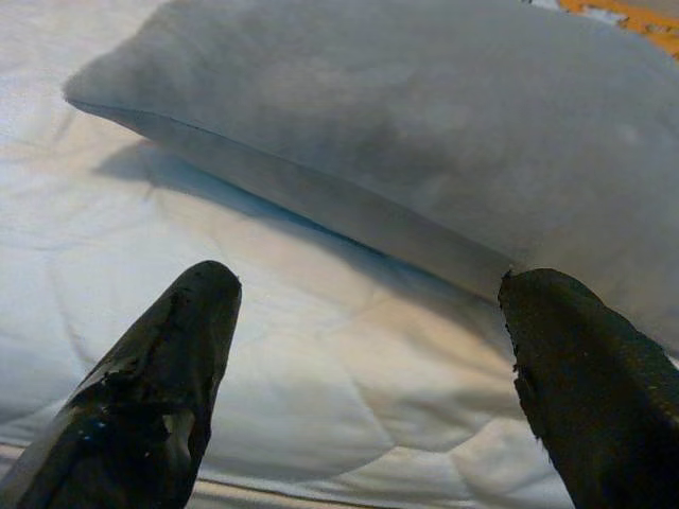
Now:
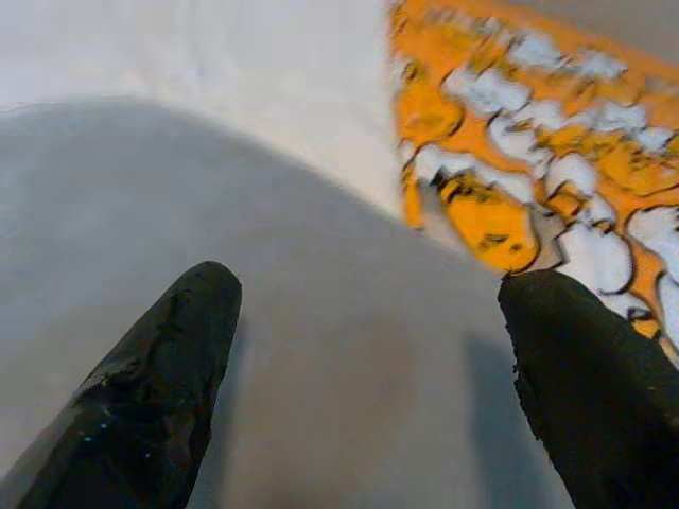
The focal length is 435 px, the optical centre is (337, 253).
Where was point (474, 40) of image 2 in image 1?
out of view
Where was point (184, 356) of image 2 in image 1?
on the gripper
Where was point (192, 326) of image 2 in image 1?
on the gripper
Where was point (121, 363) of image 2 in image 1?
on the gripper
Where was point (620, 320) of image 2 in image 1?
on the gripper
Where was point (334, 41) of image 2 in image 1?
out of view
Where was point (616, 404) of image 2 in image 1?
on the gripper
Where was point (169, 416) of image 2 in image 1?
on the gripper
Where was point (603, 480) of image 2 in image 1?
on the gripper
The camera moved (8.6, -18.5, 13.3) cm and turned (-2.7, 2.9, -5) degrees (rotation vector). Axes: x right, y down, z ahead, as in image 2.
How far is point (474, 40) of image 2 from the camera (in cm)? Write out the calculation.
Same point in image 1: out of view, so can't triangulate
Depth by eye ≈ 76.9 cm
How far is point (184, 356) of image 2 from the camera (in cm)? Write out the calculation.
Same point in image 1: it moves with the camera, so can't triangulate
Depth by eye ≈ 7.1 cm
